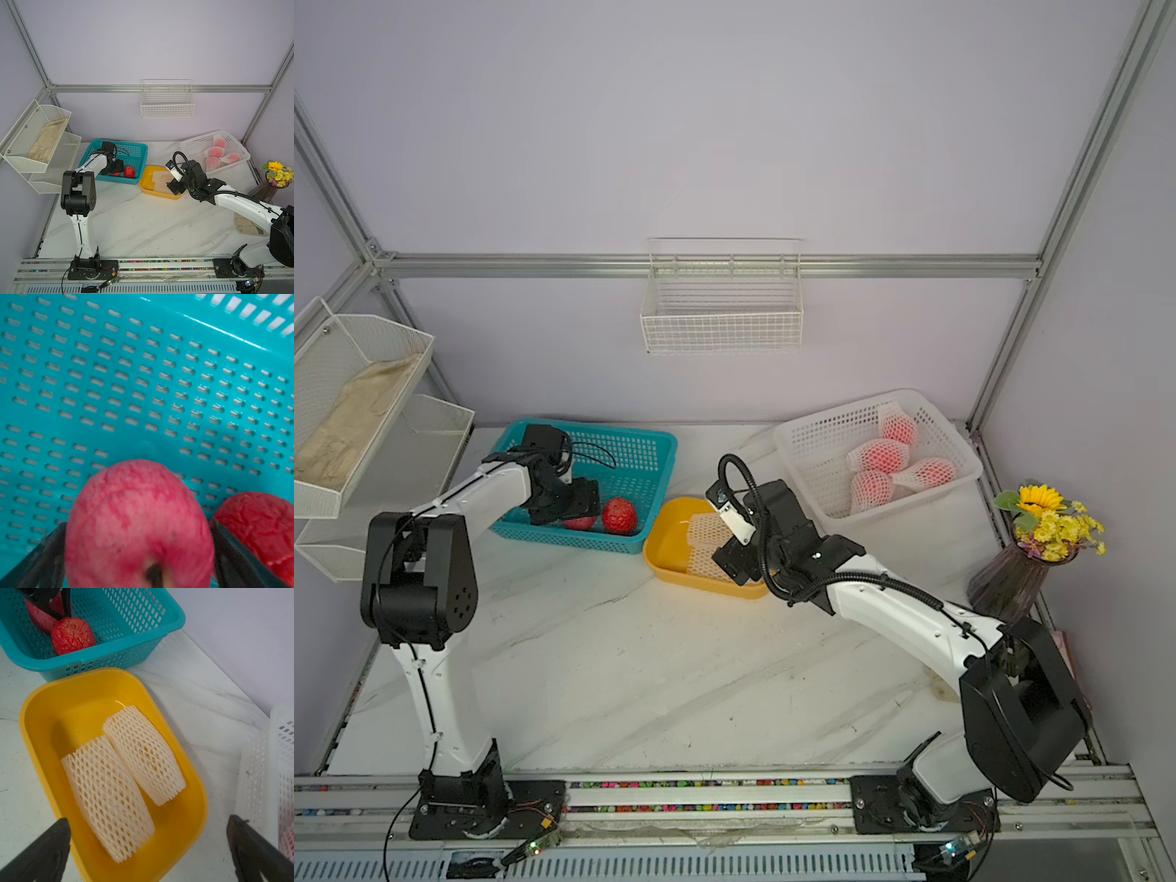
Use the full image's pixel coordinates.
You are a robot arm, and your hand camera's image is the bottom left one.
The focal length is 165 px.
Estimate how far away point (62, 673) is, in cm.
21.5
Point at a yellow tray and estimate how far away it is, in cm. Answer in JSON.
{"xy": [42, 720], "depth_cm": 22.3}
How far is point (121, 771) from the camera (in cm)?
21.0
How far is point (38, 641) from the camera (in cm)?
29.7
